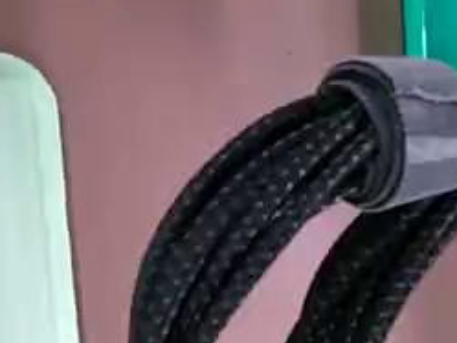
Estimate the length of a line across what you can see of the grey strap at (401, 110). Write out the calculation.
Physical size ~ 2.7 cm
Edges: (388, 57), (423, 198)
Size in the image = sqrt((423 - 388)**2 + (198 - 57)**2) = 145 px
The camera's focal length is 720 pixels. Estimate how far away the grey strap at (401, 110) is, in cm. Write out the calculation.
Distance = focal length * physical size / size in the image = 720 * 2.7 / 145 = 13.4 cm
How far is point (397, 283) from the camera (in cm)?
15.2
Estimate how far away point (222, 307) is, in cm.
12.9
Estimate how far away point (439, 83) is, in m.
0.135
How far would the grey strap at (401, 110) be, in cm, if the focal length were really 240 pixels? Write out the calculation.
Distance = focal length * physical size / size in the image = 240 * 2.7 / 145 = 4.5 cm
